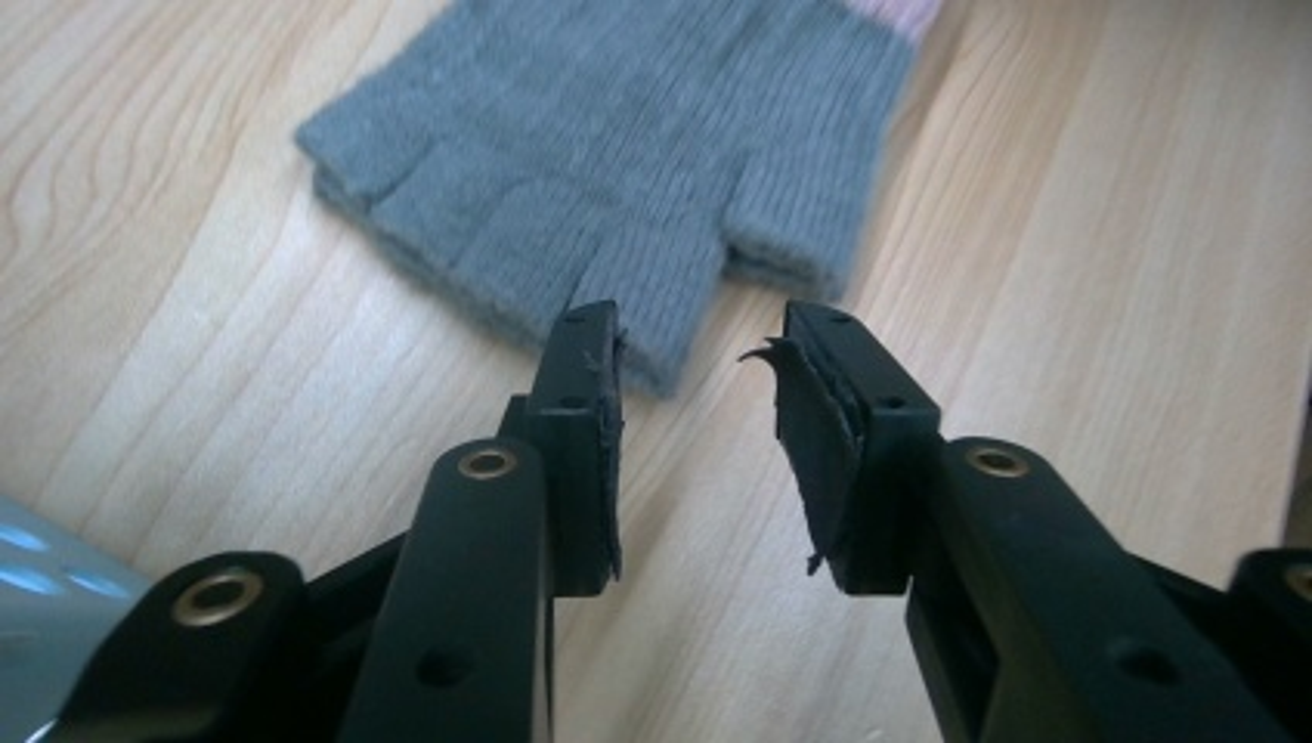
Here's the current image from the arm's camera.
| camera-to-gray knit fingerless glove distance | 14.9 centimetres |
